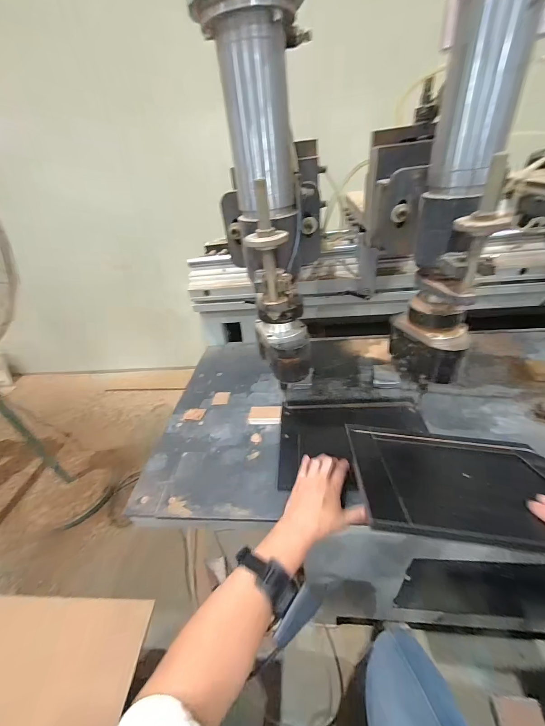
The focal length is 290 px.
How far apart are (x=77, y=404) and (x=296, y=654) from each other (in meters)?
1.77

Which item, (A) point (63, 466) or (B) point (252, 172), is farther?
(A) point (63, 466)

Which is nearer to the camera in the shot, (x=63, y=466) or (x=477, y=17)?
(x=477, y=17)

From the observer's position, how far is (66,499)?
1350mm

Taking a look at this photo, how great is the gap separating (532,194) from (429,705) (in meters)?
1.06

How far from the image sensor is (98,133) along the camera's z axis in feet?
4.20

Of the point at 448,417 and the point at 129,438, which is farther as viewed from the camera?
the point at 129,438

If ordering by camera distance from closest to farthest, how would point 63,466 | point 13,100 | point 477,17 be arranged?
1. point 477,17
2. point 13,100
3. point 63,466

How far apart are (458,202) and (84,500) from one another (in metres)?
1.67

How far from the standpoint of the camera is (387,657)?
508 millimetres

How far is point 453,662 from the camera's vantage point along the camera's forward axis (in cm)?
83.8

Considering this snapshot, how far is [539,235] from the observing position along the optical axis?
0.68 meters

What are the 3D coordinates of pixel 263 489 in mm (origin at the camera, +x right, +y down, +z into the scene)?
(-16, 223, 519)

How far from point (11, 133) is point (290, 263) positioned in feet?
4.45

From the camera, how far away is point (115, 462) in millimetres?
1532

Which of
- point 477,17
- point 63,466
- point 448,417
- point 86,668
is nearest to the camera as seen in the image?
point 477,17

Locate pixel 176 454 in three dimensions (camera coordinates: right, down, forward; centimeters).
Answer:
(-19.2, 18.5, 59.3)

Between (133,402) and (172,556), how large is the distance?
3.182 ft

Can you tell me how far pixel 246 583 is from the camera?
347mm

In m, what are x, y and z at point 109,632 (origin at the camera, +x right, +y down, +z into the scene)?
(-0.250, 0.413, 0.452)

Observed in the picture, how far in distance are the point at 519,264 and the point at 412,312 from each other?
443 mm

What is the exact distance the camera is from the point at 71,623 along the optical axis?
0.44 m

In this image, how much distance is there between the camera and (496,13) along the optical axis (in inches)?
11.56
